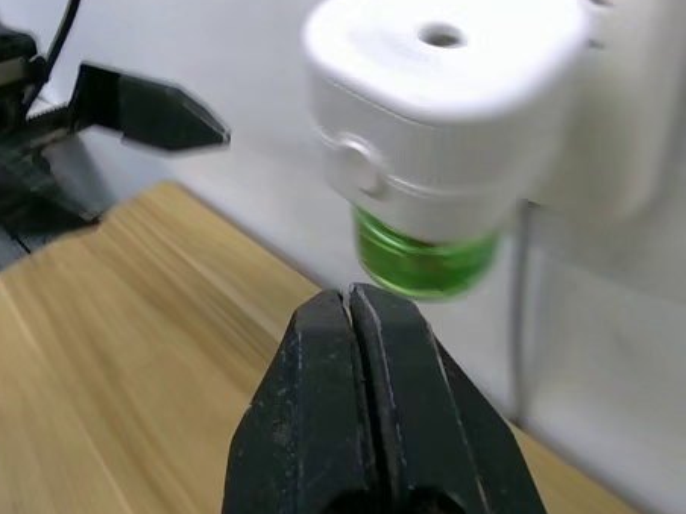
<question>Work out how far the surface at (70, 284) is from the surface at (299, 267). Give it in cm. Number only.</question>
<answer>20.3</answer>
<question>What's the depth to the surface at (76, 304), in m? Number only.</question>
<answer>0.481</answer>
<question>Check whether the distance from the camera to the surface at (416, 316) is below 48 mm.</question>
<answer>No.</answer>
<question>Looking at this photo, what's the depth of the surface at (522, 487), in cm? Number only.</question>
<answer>6.3</answer>
